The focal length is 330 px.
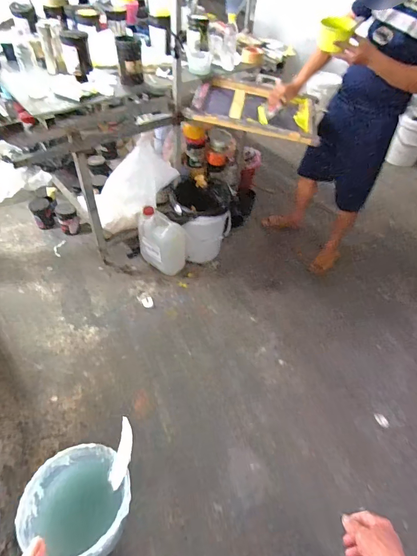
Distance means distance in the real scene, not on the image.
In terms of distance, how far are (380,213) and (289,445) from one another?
4.886 ft

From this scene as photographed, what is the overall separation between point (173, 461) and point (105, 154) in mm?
1610

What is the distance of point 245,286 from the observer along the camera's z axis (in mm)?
1609

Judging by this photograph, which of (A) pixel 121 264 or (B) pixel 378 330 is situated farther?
(A) pixel 121 264

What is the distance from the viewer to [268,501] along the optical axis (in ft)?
3.620

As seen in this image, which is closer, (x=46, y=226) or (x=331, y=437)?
(x=331, y=437)

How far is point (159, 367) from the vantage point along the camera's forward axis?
1371 mm

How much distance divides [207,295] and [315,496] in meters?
0.889

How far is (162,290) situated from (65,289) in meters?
0.454

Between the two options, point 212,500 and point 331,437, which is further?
point 331,437

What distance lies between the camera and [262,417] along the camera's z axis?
1.274 m

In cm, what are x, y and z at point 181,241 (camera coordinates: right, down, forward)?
(-12.7, -17.3, 156.6)

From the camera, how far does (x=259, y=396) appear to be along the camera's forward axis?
4.335 ft

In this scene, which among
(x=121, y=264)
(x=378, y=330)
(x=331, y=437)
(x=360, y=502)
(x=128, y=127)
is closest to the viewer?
(x=360, y=502)

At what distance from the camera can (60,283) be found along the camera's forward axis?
5.235 feet

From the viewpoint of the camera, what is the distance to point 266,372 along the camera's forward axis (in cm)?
138.3

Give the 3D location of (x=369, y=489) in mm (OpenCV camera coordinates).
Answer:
(535, 704, 1117)

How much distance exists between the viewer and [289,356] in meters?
1.421

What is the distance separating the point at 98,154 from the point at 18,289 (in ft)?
2.890

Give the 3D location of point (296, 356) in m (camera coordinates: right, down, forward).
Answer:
(0.376, 0.334, 1.423)

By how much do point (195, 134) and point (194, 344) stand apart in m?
1.004

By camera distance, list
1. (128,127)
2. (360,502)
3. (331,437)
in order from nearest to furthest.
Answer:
(360,502), (331,437), (128,127)

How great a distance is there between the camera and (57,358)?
53.66 inches
